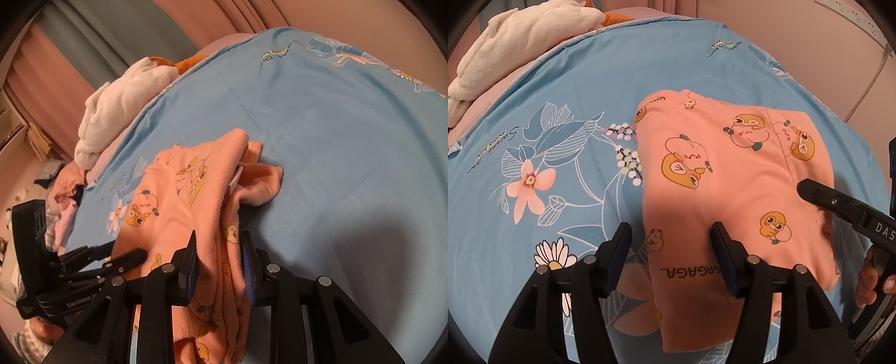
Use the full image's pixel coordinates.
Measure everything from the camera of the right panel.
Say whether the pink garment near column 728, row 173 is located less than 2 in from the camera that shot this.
no
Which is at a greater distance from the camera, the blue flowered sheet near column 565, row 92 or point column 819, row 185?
blue flowered sheet near column 565, row 92
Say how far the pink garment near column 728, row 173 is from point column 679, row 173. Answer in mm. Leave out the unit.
40
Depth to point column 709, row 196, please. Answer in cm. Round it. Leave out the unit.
12
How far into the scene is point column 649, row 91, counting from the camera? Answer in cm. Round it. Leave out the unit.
23
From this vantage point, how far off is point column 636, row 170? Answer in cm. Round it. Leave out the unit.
15
